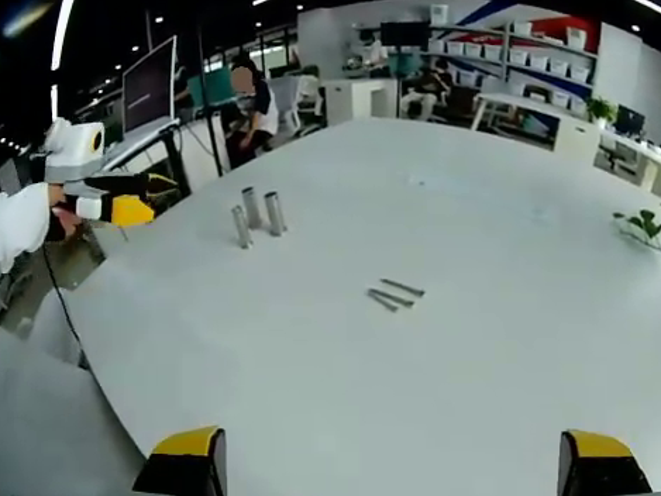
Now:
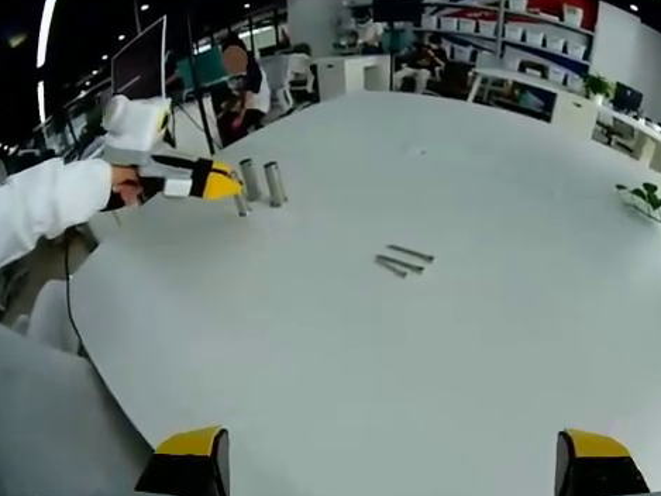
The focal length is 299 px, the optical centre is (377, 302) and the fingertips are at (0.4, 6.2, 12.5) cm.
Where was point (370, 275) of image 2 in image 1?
[362, 308]
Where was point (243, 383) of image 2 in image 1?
[239, 405]
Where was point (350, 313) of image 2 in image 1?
[341, 345]
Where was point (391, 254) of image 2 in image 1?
[382, 288]
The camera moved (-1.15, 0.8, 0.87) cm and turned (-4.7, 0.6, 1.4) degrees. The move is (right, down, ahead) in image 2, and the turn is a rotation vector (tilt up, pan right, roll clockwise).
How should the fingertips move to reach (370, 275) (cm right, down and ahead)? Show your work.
In image 1: (362, 308)
Lens distortion: small
With the camera's turn undone = (362, 308) rotated by (4.7, -0.6, -1.4) degrees = (359, 284)
Shift in x = 359 - 370 = -11 px
Pixels from centre = 359 - 377 = -18 px
Depth = (focal length × move right - pixels from centre × move ahead) / shift = (299 × (-1.15) - (-18) × 0.87) / (-11) = (-343.85 - (-15.66)) / (-11) = -328.19 / (-11) = 29.8 cm
Right of the camera = (x - centre x) × depth / focal length = (370 - 377) × 29.8 / 299 = -0.7 cm
Down from the camera = (y - centre y) × depth / focal length = (275 - 302) × 29.8 / 299 = -2.7 cm
Offset = (right, down, depth) - fingertips = (-0.7, -2.7, 29.8) - (0.4, 6.2, 12.5) = (-1.1, -8.9, 17.3) cm
Would the fingertips close on that exact spot? no
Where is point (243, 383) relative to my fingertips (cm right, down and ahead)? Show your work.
In image 1: (239, 405)
Lens distortion: too large to triangulate
Depth by eye ≈ 22.4 cm
Right of the camera ≈ -11.1 cm
Down from the camera ≈ 6.8 cm
Offset = (right, down, depth) - fingertips = (-11.1, 6.8, 22.4) - (0.4, 6.2, 12.5) = (-11.5, 0.6, 9.9) cm
Would the fingertips close on that exact spot? no
